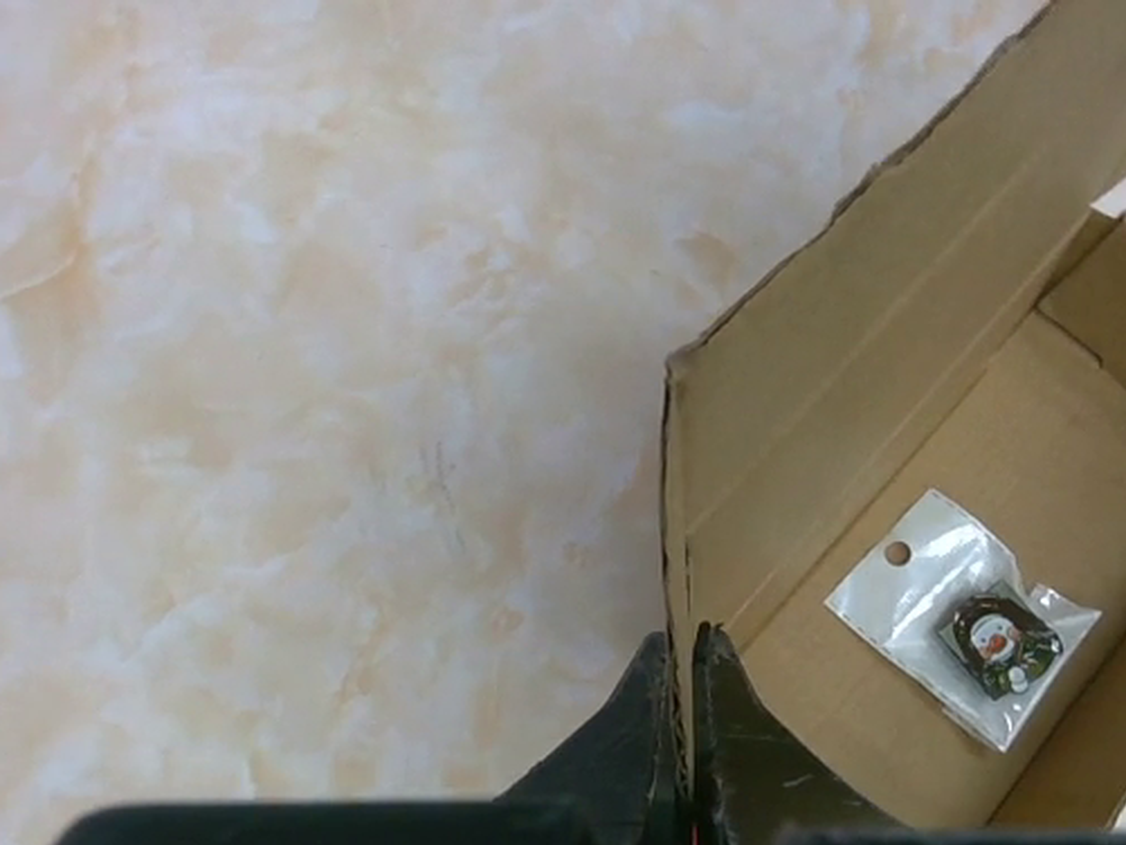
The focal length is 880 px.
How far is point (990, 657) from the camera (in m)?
0.258
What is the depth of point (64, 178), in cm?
27.9
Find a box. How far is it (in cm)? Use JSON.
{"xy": [1055, 437], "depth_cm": 27.6}
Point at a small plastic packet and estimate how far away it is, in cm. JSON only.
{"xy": [933, 596], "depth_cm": 26.3}
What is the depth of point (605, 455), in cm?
27.4
